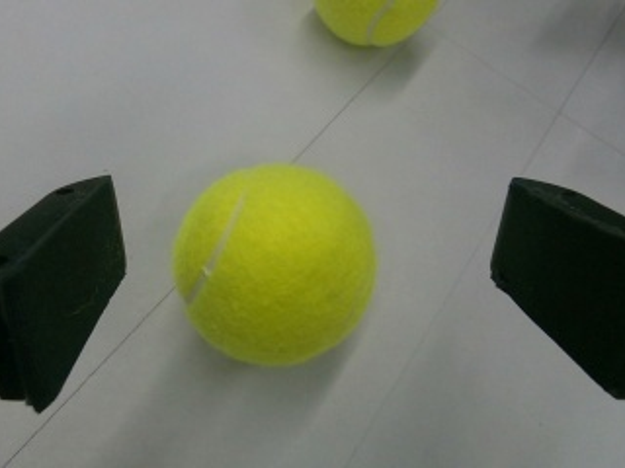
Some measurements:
Question: What is the distance between the camera and the surface at (145,80)? In mm, please. Number only.
Answer: 196

Question: what is distance of the surface at (504,275) to the camera
In mm, please. Number only.
Answer: 92

Question: Estimate the distance from the camera to the surface at (249,156). In mm, please. Number only.
Answer: 193

